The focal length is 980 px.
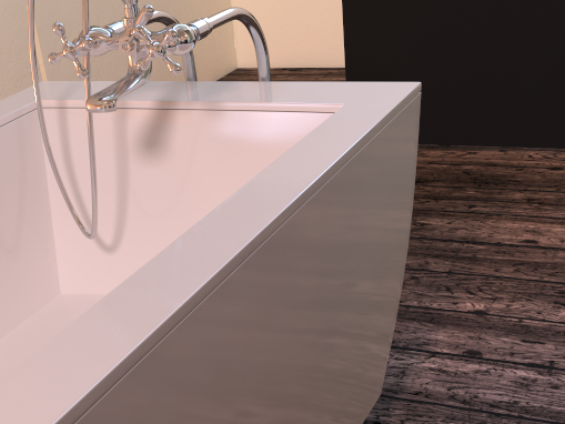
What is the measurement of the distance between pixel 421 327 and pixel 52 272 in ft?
2.90

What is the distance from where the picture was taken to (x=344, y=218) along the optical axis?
4.83ft

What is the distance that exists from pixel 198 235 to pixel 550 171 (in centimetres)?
227

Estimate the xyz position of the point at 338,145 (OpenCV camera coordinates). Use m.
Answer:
(0.08, -0.09, 1.47)

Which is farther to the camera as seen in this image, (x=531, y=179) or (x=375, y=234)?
(x=531, y=179)

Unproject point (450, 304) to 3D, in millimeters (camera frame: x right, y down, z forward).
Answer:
(403, 226, 2427)

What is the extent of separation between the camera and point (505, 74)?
3.41 meters

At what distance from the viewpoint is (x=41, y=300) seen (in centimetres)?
190

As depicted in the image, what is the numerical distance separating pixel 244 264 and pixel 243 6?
3.88 m

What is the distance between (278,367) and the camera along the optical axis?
129 cm

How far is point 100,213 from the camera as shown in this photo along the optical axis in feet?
6.30

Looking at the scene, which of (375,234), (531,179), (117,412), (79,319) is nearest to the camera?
(117,412)

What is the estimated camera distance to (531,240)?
275cm

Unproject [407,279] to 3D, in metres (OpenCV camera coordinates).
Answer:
(0.32, 0.17, 2.58)

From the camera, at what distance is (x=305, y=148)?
148 cm

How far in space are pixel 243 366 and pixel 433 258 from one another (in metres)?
1.58

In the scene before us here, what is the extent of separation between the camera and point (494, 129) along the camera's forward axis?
350cm

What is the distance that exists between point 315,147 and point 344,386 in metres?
0.41

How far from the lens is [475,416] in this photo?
1967mm

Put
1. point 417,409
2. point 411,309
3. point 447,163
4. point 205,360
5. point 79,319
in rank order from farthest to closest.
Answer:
point 447,163, point 411,309, point 417,409, point 205,360, point 79,319

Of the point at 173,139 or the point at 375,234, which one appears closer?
the point at 375,234

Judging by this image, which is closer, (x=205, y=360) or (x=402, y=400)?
(x=205, y=360)

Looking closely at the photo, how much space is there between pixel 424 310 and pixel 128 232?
840mm
